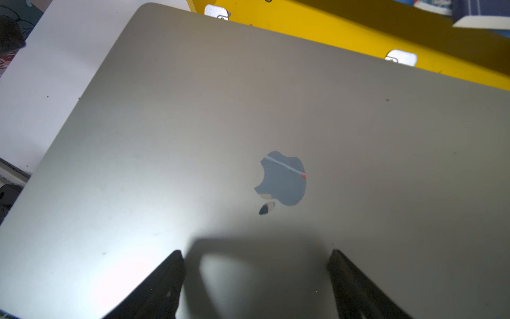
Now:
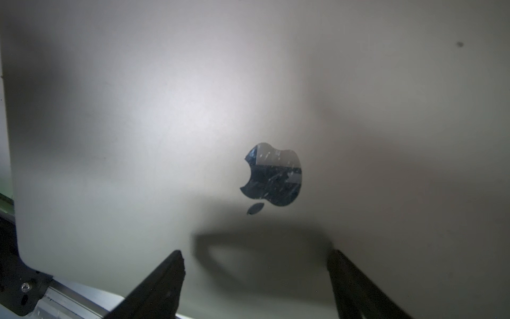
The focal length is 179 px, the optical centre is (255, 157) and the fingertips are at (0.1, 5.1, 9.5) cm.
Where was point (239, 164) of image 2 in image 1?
[254, 168]
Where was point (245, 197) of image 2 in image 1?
[258, 197]
